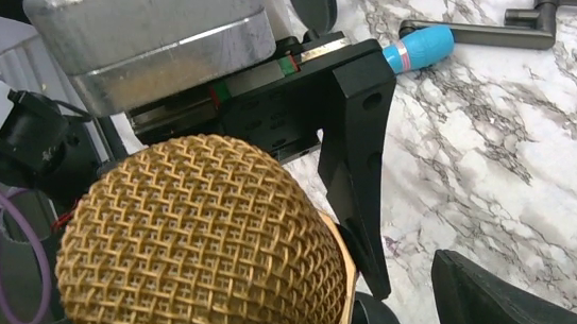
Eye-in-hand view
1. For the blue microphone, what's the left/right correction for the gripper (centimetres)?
right 10.9 cm
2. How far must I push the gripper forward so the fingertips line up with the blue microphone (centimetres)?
39.3 cm
